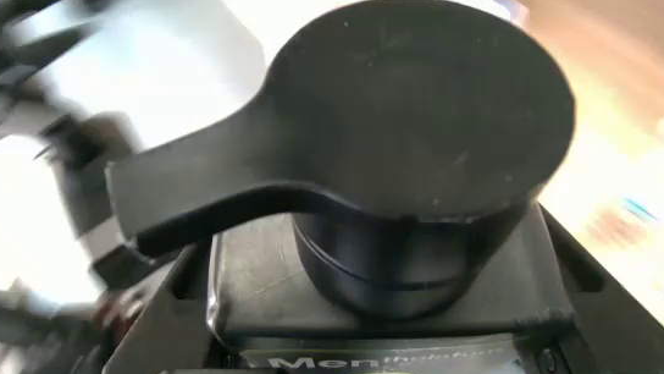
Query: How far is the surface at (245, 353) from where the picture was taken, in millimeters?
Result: About 74 millimeters from the camera.
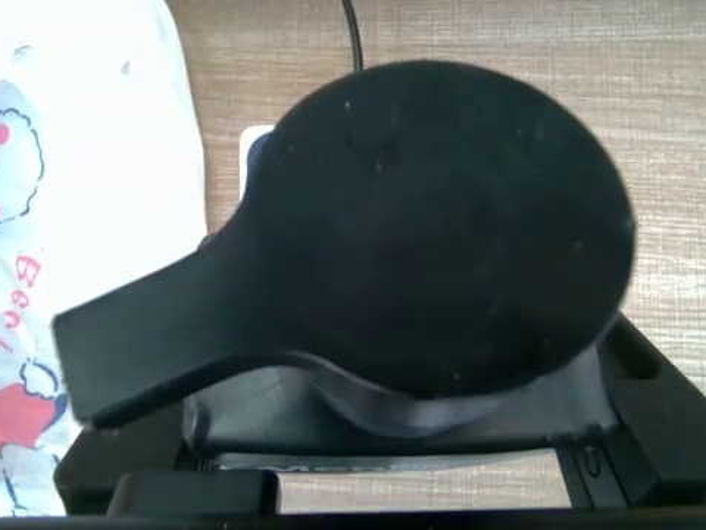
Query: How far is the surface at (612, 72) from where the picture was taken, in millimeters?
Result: About 243 millimeters from the camera.
